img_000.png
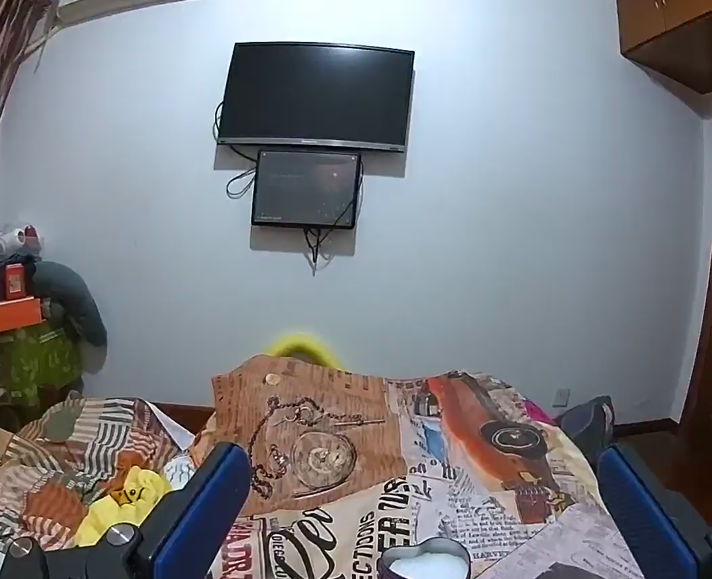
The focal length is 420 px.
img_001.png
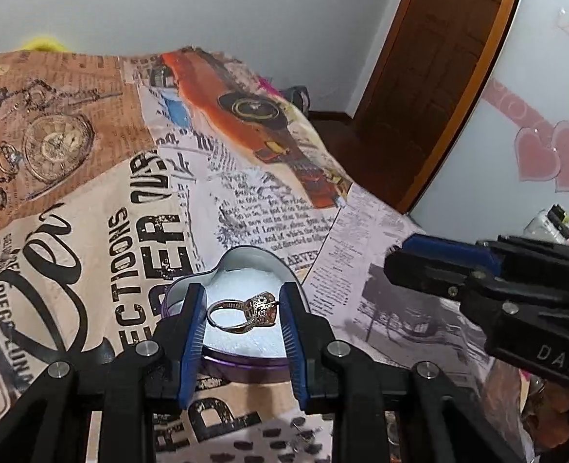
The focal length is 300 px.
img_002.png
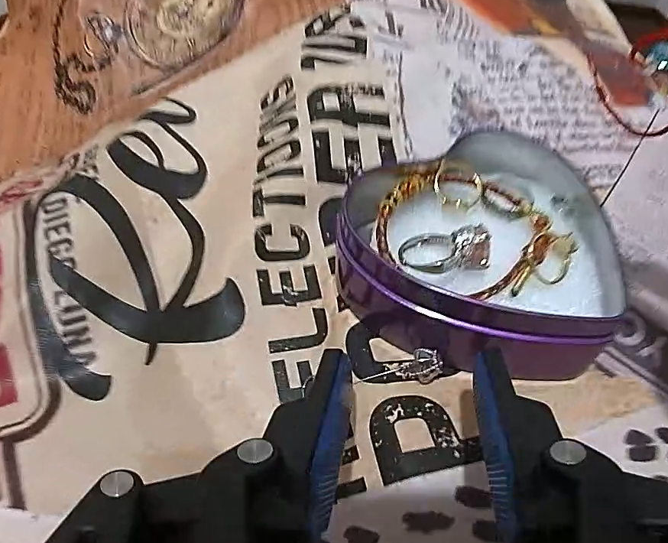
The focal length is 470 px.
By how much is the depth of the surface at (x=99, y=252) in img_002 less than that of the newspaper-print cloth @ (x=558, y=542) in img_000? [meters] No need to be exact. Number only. 0.2
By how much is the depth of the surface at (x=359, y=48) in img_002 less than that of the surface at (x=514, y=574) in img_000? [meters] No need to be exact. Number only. 0.1
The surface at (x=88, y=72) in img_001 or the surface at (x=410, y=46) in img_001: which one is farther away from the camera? surface at (x=410, y=46) in img_001
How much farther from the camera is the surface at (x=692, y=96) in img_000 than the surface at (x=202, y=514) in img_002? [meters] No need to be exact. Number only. 1.5
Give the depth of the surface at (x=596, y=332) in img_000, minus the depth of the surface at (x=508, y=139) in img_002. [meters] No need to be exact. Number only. 1.6
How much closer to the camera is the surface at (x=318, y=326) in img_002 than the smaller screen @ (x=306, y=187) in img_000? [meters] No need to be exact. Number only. 1.4
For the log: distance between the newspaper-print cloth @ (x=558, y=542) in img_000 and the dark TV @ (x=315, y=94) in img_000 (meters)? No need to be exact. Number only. 1.6
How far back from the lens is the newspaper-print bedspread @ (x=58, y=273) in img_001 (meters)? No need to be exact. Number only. 0.2
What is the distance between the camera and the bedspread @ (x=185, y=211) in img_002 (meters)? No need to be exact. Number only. 0.2
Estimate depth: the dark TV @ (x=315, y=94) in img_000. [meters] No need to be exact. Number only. 1.5
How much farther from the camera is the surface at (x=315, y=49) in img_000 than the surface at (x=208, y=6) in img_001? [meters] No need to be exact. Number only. 0.4
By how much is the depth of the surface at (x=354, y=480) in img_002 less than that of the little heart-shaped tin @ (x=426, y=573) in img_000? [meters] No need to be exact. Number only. 0.2
